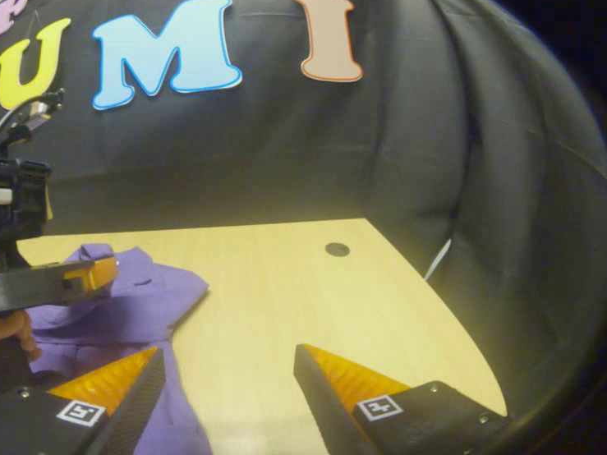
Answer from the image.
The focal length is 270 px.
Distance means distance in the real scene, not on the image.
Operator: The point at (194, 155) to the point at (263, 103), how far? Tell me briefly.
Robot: ~8.0in
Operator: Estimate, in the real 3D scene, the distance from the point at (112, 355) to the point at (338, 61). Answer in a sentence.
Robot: My estimate is 30.2in.
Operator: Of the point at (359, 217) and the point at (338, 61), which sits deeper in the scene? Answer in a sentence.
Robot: The more distant is the point at (359, 217).
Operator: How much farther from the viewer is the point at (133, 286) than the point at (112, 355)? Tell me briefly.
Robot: 5.2in farther.
